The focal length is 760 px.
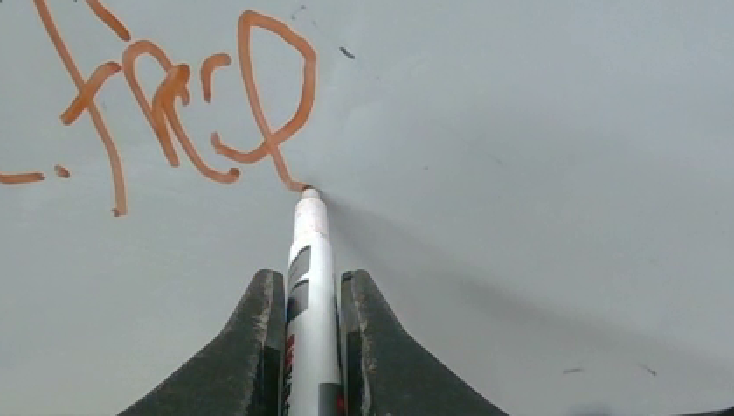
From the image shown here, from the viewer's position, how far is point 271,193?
0.644ft

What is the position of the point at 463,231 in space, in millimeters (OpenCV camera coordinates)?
(25, 6, 201)

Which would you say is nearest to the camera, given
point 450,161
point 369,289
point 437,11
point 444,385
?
point 444,385

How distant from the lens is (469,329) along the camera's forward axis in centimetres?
22.1

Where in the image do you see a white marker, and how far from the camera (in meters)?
(304, 240), 0.164 meters

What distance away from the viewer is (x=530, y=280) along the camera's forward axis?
0.210 meters

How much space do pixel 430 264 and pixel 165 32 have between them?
92 millimetres

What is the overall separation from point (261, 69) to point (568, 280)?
0.330 feet

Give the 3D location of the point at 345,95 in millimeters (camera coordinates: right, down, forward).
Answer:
(-6, -27, 179)

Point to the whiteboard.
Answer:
(547, 39)

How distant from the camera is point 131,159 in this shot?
0.629ft

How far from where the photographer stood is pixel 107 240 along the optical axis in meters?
0.208

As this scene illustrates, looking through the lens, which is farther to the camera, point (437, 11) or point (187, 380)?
point (437, 11)

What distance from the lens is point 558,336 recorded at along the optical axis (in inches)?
8.70

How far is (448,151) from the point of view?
0.186 metres

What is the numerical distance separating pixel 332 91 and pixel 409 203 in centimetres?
3.7

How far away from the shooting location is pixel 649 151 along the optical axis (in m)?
0.185

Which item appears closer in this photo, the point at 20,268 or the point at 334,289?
the point at 334,289

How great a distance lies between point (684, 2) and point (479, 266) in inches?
3.23
